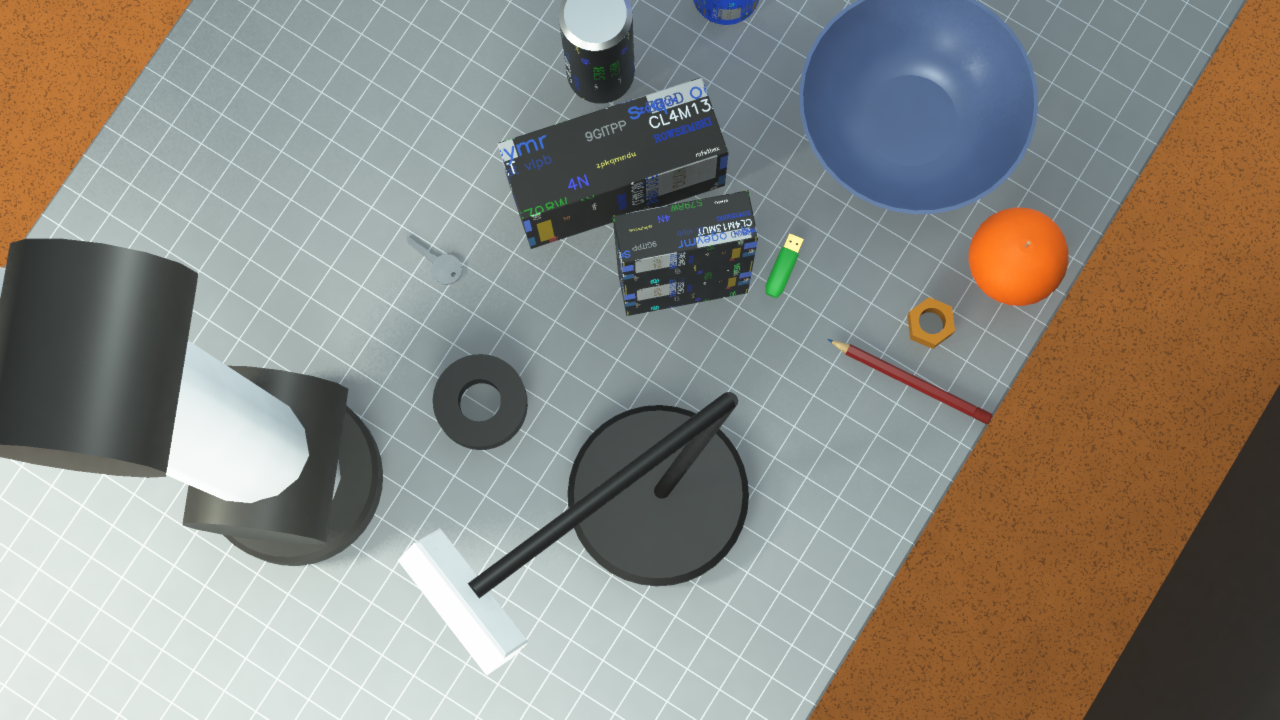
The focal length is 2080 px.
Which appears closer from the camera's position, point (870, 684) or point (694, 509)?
point (694, 509)

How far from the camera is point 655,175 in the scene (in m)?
1.511

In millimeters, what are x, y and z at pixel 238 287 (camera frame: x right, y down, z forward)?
(-307, -55, 1594)

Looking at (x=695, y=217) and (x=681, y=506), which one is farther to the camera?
(x=681, y=506)

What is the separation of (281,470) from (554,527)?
0.195m

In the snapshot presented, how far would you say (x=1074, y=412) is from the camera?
8.176 feet

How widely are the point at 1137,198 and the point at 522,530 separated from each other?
1245 mm

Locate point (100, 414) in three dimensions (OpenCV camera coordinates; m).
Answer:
(-0.273, 0.028, 1.055)

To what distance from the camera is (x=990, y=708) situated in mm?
2430

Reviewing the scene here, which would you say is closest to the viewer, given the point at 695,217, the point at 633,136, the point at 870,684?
the point at 695,217

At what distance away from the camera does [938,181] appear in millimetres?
1592

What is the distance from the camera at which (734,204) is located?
4.654 feet

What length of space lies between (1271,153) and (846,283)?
1.154 metres

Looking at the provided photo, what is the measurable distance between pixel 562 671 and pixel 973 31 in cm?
57.4

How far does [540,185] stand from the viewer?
59.44 inches

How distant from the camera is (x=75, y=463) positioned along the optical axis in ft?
3.617

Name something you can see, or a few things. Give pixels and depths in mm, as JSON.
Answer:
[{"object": "bowl", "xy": [918, 102], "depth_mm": 1611}, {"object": "nut", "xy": [938, 310], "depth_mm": 1571}]

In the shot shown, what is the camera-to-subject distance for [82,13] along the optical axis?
2.597 meters
